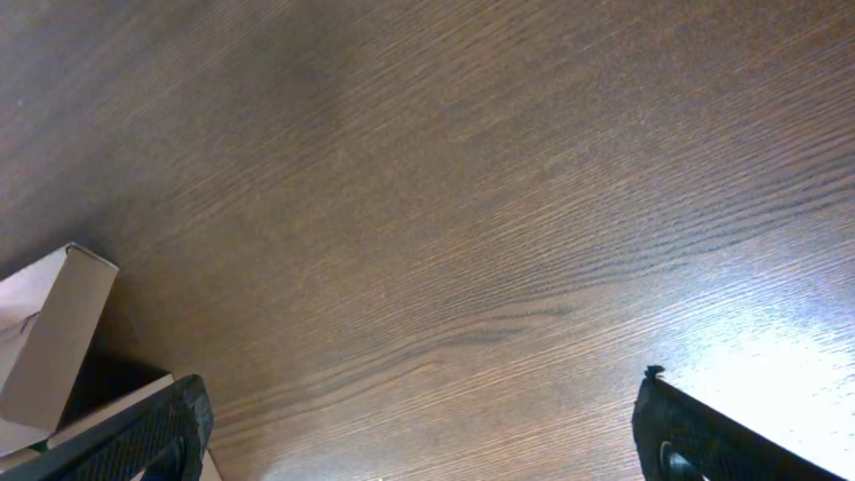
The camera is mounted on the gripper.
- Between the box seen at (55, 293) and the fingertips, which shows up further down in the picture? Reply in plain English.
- In the picture, the fingertips appear further down.
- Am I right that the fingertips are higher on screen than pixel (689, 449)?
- Yes.
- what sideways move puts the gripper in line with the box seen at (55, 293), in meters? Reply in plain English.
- Roughly 0.266 m to the left for the box seen at (55, 293).
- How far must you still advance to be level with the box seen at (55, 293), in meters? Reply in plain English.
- Around 0.190 m forward.
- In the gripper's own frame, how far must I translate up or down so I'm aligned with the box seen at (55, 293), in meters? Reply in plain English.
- For the arm to point straight at the box seen at (55, 293), its up/down shift in the gripper frame is 0.092 m down.
